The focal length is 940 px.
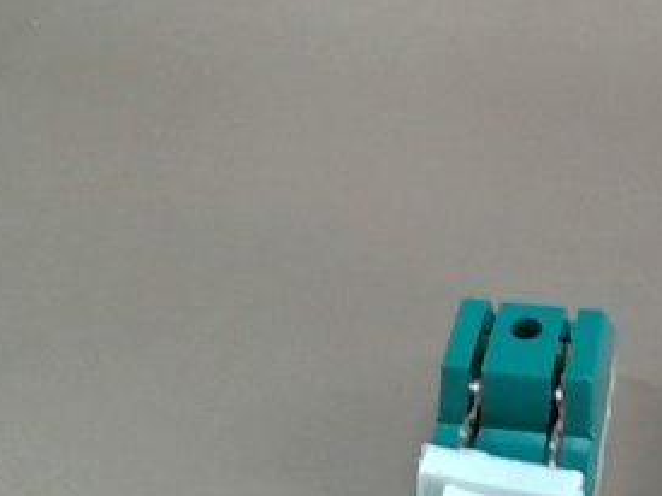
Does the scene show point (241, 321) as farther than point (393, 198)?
No

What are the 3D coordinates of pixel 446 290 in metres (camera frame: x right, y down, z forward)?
(0.042, 0.015, 0.333)

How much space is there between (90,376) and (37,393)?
1.7 cm

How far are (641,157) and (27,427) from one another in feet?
0.83

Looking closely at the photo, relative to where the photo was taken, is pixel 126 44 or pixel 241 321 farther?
pixel 126 44

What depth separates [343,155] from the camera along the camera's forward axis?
1.356ft

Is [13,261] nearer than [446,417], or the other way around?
[446,417]

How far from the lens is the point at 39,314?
0.36m

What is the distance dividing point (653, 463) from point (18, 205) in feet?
0.95

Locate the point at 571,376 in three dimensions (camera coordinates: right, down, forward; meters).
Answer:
(0.061, 0.033, 0.230)

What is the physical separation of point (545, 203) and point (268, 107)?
0.510ft

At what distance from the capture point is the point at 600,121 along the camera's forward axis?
0.40m

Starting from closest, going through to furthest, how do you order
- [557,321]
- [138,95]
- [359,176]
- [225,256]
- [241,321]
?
[557,321] → [241,321] → [225,256] → [359,176] → [138,95]

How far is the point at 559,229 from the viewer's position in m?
0.35

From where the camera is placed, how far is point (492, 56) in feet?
1.52

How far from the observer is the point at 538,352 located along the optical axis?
237 mm

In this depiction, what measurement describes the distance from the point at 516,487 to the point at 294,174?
226 millimetres

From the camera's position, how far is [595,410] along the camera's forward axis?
0.24 metres

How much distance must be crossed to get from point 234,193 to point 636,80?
0.19m

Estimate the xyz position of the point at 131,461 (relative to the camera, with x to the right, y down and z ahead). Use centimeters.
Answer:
(-6.0, 6.6, 30.0)

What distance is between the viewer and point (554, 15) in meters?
0.48

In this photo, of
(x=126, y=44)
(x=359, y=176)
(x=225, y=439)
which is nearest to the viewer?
(x=225, y=439)

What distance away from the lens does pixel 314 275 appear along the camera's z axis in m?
0.35
